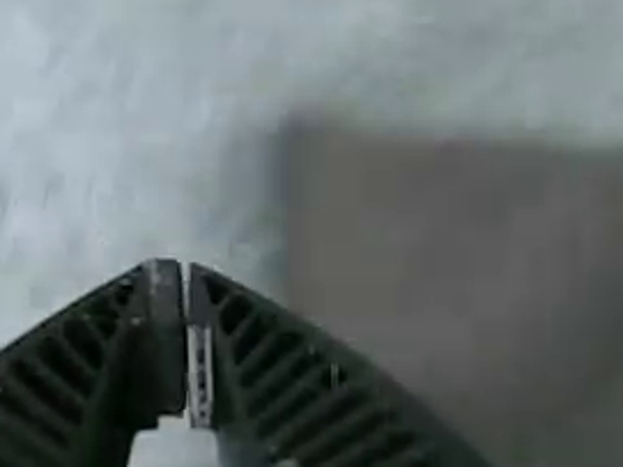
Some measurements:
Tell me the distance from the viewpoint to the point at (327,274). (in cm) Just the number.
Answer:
15.9
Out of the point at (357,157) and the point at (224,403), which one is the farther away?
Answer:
point at (357,157)
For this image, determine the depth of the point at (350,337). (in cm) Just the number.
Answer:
16.1
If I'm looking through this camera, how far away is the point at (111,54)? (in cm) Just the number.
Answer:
15.0
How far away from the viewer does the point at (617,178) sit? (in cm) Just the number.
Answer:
16.8
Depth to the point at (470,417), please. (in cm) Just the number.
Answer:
16.5
